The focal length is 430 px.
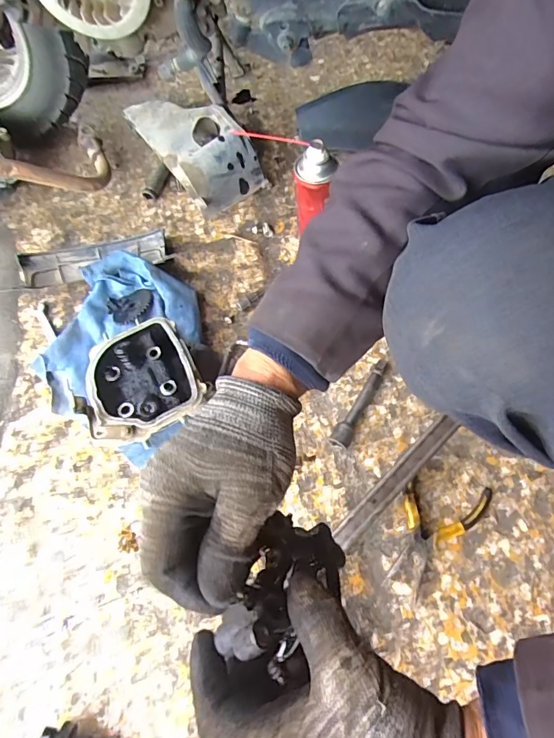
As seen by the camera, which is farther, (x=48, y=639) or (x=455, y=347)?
(x=48, y=639)

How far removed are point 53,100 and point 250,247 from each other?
40.6 cm

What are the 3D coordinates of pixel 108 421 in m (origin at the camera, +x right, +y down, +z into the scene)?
(-0.187, 0.056, 0.503)

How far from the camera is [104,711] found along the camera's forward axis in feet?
1.527

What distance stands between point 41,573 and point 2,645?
2.76 inches

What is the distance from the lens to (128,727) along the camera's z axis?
45.9 centimetres

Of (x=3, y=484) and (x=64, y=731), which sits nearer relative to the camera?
(x=64, y=731)

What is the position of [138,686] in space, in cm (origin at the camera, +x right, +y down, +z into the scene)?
(-13.7, 31.5, 47.0)

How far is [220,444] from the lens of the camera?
231mm

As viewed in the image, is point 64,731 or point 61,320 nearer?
point 64,731

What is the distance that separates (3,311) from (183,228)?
288 millimetres

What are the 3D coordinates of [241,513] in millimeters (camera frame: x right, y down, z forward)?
(-17, 72, 226)

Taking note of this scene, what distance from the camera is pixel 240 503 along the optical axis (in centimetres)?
22.5

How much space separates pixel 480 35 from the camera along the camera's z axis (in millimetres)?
219

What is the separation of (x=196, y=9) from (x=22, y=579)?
2.452 feet

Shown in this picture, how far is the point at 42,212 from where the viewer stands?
2.377 ft

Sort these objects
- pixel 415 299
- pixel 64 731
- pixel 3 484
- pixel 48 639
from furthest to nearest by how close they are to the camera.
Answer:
pixel 3 484 > pixel 48 639 > pixel 64 731 > pixel 415 299

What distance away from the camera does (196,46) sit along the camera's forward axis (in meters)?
0.500

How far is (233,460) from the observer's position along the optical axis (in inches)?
8.99

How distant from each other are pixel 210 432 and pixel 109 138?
2.520ft

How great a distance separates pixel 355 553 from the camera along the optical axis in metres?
0.495

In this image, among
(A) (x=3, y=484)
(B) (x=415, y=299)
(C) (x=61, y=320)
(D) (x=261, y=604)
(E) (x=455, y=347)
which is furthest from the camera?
(C) (x=61, y=320)
